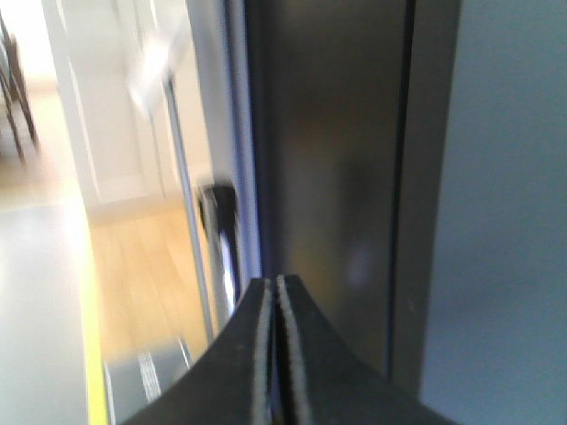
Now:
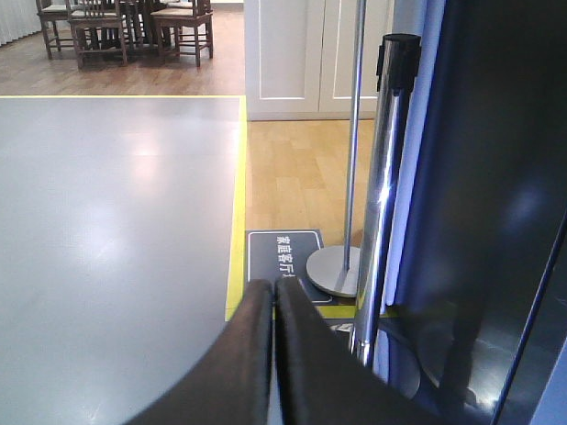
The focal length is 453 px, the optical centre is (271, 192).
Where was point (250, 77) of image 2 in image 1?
[83, 181]
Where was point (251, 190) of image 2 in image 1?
[103, 311]
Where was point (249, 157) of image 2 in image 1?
[95, 270]
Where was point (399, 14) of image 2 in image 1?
[214, 150]
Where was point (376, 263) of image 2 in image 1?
hidden
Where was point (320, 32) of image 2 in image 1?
[150, 127]
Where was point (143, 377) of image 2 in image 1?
out of view
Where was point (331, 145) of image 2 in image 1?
[182, 237]
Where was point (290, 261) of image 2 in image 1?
[158, 390]
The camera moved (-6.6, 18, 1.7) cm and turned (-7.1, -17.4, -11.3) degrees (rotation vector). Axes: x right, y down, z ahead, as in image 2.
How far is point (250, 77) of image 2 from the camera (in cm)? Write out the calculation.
Same point in image 1: (83, 181)
Lens distortion: small
With the camera's turn undone = (83, 181) rotated by (7.1, 17.4, 11.3) degrees = (239, 106)
Parallax in y = 106 - 77 = 29 px
Pixels from centre = 106 - 192 = -86 px
Depth = (focal length * move down - pixels from centre * move ahead) / parallax = (453 * 18 - (-86) * 1.7) / 29 = (8154 - (-146.2)) / 29 = 8300.2 / 29 = 286.2 cm
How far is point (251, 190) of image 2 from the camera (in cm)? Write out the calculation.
Same point in image 1: (103, 311)
Lens distortion: small
With the camera's turn undone = (103, 311) rotated by (7.1, 17.4, 11.3) degrees = (236, 228)
Parallax in y = 228 - 190 = 38 px
Pixels from centre = 228 - 192 = 36 px
Depth = (focal length * move down - pixels from centre * move ahead) / parallax = (453 * 18 - 36 * 1.7) / 38 = (8154 - 61.2) / 38 = 8092.8 / 38 = 213.0 cm
